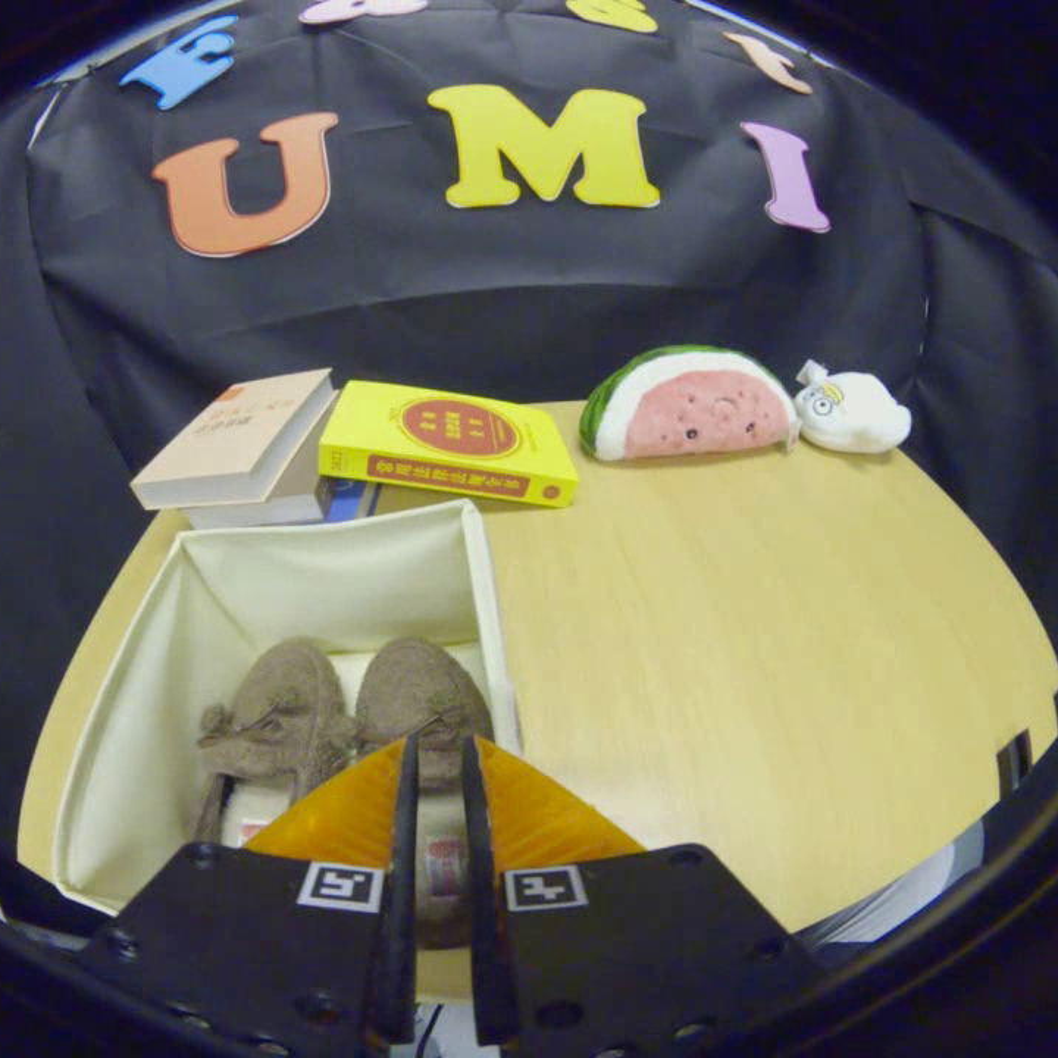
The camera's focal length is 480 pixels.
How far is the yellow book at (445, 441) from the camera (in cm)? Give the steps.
Real span ≈ 26.2 cm
Endpoints: (328, 425), (570, 459)
Span in the image = √((570 - 328)² + (459 - 425)²) = 244 px
Distance from the camera = focal length · real span / span in the image = 480 · 26.2 / 244 = 51.5 cm
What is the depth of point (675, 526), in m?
0.459
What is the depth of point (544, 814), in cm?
9.2
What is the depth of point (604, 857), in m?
0.072
